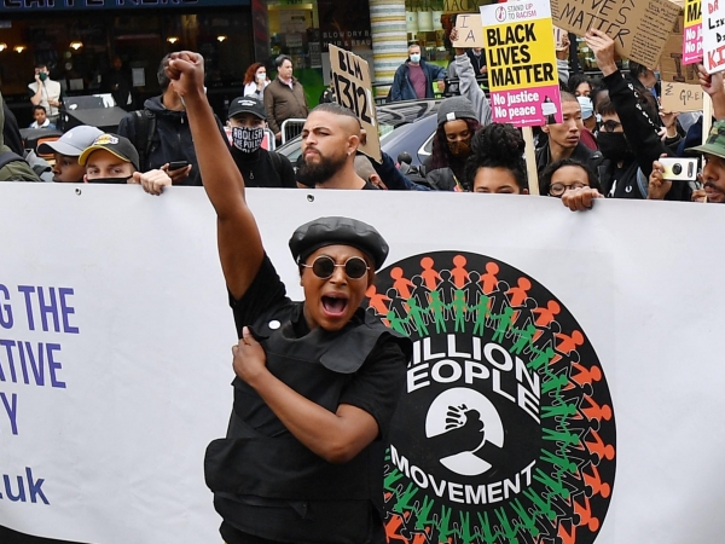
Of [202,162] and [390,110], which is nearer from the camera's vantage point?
[202,162]

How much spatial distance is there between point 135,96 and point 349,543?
63.3ft

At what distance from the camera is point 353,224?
292 cm

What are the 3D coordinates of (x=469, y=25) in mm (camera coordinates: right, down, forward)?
(760, -1749, 8929)

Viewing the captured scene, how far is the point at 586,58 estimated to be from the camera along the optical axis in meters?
20.7

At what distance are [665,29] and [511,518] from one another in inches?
86.4

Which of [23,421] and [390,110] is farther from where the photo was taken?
[390,110]

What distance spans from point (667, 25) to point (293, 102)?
35.7 ft

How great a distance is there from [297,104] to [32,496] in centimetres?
1145

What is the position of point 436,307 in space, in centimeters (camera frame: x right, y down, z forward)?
(22, 11, 374)

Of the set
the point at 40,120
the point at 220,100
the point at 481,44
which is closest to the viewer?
the point at 481,44

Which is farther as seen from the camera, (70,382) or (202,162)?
(70,382)

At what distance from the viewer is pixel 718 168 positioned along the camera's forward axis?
12.9 feet

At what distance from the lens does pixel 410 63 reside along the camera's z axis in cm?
1779

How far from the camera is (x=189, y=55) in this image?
10.0 feet

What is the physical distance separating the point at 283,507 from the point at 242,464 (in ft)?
0.45

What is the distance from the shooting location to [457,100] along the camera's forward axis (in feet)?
21.1

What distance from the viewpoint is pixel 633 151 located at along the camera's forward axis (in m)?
5.03

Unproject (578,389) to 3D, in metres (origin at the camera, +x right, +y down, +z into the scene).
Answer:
(0.61, 0.33, 3.56)

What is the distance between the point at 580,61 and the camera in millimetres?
20438

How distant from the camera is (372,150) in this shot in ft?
17.1

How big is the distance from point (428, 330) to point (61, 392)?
1.43 meters

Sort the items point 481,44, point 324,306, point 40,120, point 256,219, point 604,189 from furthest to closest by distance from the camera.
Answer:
1. point 40,120
2. point 481,44
3. point 604,189
4. point 256,219
5. point 324,306
